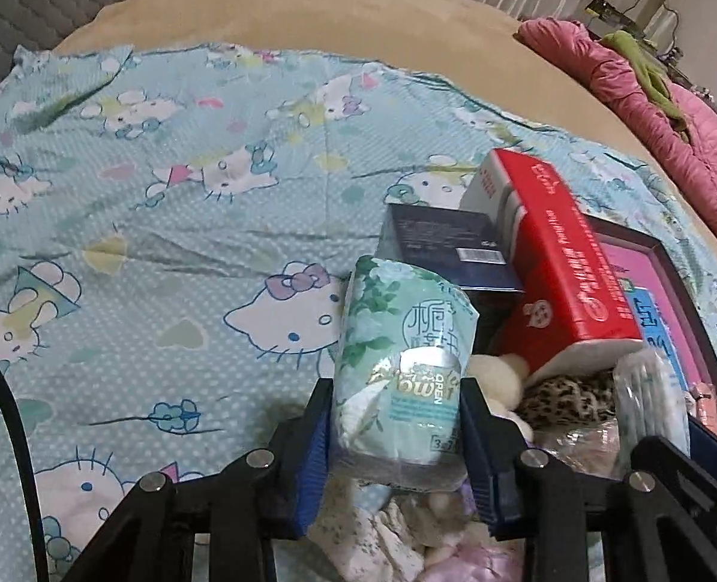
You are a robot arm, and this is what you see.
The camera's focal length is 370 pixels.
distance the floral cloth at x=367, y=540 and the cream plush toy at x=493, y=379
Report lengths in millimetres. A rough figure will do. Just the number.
110
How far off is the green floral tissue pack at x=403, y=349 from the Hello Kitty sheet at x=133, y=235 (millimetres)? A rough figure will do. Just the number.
225
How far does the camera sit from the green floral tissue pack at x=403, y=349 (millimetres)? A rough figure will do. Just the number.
108
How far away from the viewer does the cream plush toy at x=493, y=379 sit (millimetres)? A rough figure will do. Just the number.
188
